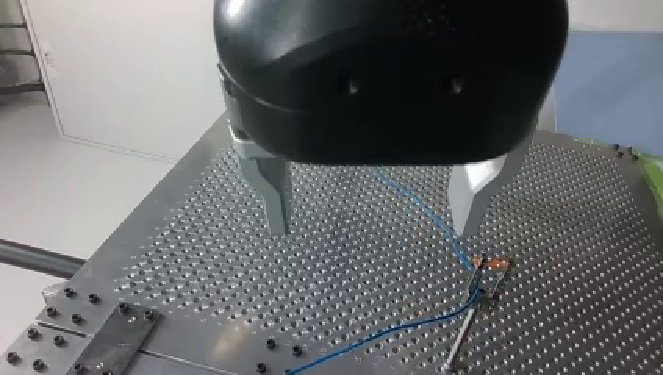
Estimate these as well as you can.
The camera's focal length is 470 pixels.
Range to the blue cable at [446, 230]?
715 millimeters
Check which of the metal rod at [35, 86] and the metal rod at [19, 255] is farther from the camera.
the metal rod at [35, 86]
